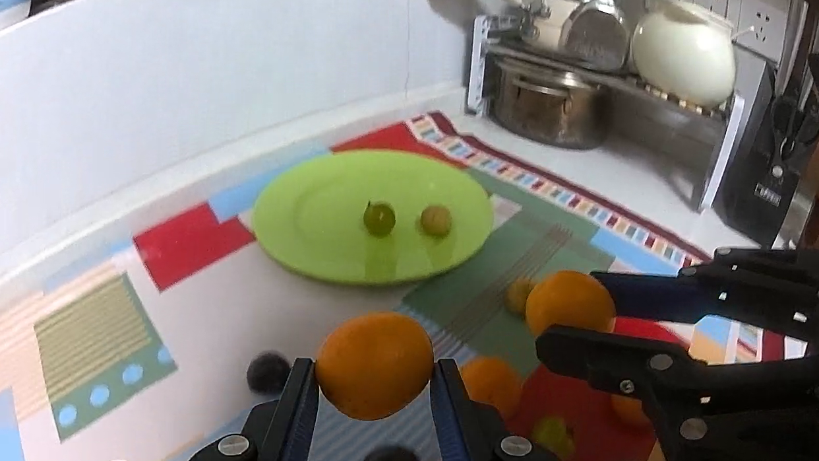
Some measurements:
Q1. in the image, relative to the white pot near (680, 46), is the orange near (376, 362) left or right?
A1. left

Q2. is the green plate near (306, 219) farther from the camera than the orange near (376, 362) or closer? one word please
A2. farther

Q3. What depth direction, closer to the camera or farther from it, takes the white pot near (680, 46) to the orange near (376, 362)?
A3. closer

Q4. Which direction, right or left, would a robot push the white pot near (680, 46) to get it to the green plate near (306, 219)?
A4. left

